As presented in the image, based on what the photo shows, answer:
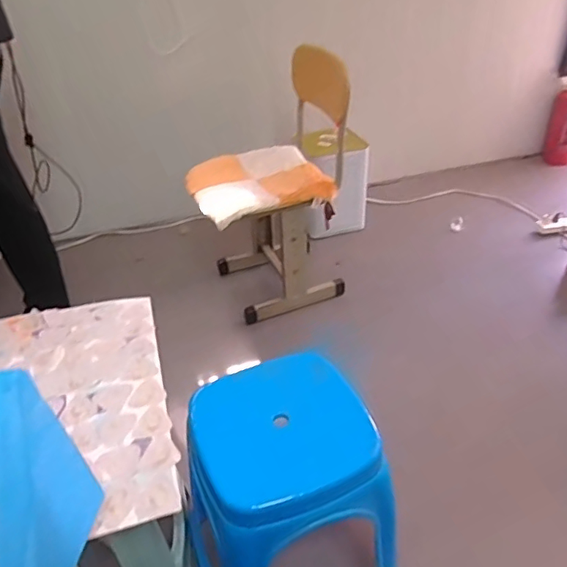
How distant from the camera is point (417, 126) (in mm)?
2348

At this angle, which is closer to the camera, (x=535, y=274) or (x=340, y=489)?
(x=340, y=489)

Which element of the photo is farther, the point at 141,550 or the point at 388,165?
the point at 388,165

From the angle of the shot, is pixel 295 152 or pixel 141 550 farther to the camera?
pixel 295 152

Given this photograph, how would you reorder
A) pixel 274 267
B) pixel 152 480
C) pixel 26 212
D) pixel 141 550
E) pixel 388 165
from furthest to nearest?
pixel 388 165 → pixel 274 267 → pixel 26 212 → pixel 141 550 → pixel 152 480

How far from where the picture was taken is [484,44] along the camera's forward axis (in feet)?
7.252

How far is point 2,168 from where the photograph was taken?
1423mm

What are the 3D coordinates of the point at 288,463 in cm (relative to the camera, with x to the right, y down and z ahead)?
(0.8, 27.8, 81.9)

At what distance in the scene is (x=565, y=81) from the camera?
2.340 metres

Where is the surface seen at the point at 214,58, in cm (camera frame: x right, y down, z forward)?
(-28.0, -90.8, 214.6)

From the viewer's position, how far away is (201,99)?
2.225m

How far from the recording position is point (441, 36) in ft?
7.165

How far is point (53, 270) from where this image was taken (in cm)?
162.9

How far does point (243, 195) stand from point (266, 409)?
75.0 cm

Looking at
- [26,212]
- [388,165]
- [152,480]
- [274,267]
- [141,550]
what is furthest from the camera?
[388,165]

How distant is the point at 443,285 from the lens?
209.0 centimetres

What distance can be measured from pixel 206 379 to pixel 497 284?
1.170 metres

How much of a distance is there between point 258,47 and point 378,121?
592 mm

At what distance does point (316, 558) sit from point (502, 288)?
1.319 meters

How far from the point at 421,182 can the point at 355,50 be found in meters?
0.615

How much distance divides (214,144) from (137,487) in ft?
5.863

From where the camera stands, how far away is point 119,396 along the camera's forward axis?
0.871 m

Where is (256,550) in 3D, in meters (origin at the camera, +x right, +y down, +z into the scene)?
(-0.040, 0.388, 0.772)
